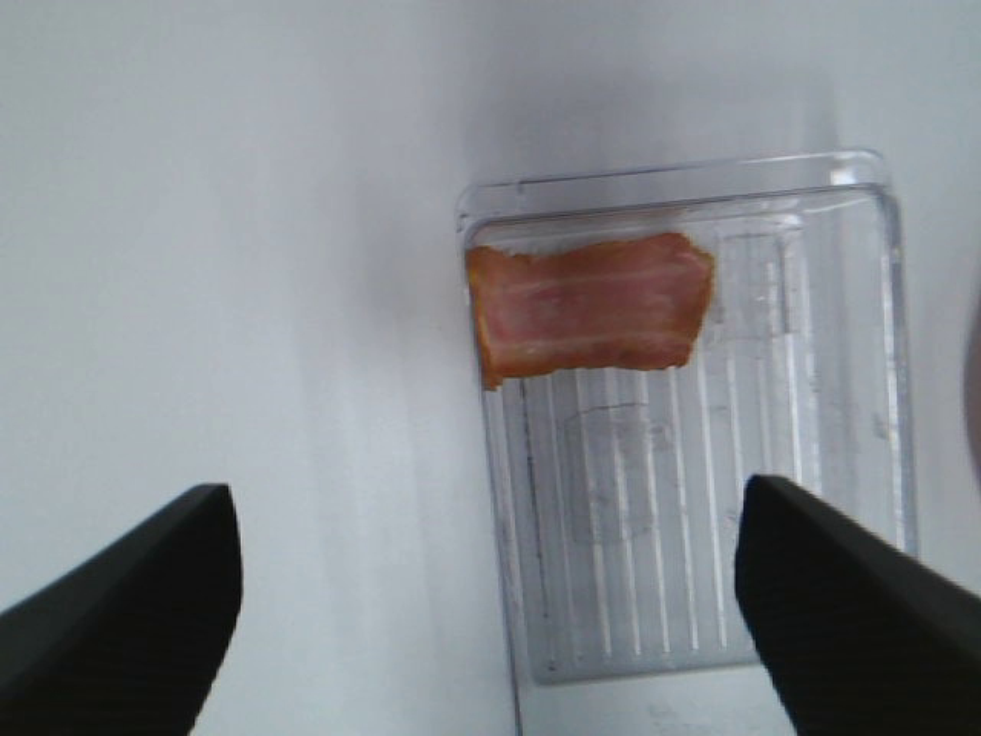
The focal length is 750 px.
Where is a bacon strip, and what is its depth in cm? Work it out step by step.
Position in the image: (618, 302)
Edge pixels: (476, 319), (710, 290)
Size in the image = √((710 − 476)² + (319 − 290)²) = 236 px
Real size ≈ 8.6 cm
Depth = focal length × real size ÷ size in the image = 750 × 8.6 ÷ 236 = 27.3 cm
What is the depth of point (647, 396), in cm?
28.1
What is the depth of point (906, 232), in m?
0.28
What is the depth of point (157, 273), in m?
0.27
